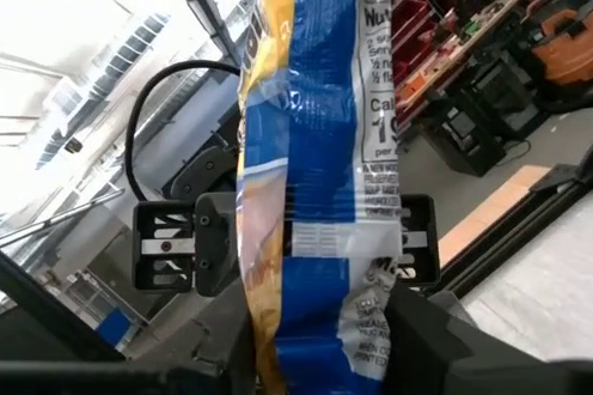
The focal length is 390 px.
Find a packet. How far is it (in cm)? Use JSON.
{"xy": [318, 181], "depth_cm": 7.7}
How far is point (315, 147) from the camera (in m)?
0.077
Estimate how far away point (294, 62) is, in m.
0.078
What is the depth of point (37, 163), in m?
3.864
